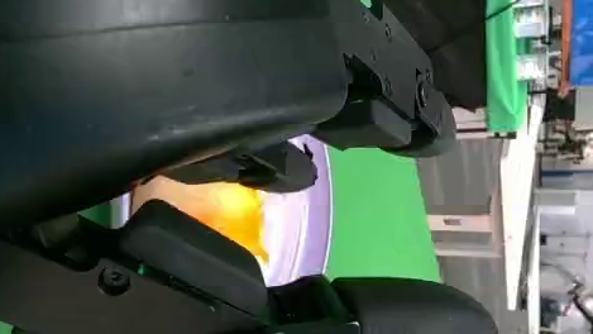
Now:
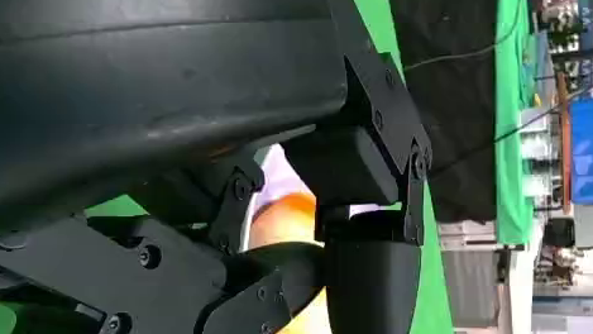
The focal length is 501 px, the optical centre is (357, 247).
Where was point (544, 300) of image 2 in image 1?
[554, 175]
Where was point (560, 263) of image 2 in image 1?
[573, 136]
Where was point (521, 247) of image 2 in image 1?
[513, 134]
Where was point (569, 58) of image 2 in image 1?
out of view
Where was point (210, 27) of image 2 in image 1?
on the gripper
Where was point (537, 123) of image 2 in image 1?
out of view
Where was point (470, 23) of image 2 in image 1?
out of view
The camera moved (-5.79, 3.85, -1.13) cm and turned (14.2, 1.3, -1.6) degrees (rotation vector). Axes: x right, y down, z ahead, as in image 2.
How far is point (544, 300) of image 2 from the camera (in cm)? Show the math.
Match in image 1: (554, 175)
Lens distortion: small
Without the rotation = (554, 175) rotated by (-14.2, -1.3, 1.6) degrees = (540, 305)
Parallax in y = 305 − 300 = 5 px, too small to triangulate
Depth by eye ≈ 541.6 cm
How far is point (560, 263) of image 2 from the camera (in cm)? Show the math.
Match in image 1: (573, 136)
Lens distortion: small
Without the rotation = (573, 136) rotated by (-14.2, -1.3, 1.6) degrees = (556, 268)
Parallax in y = 268 − 263 = 5 px, too small to triangulate
Depth by eye ≈ 534.8 cm
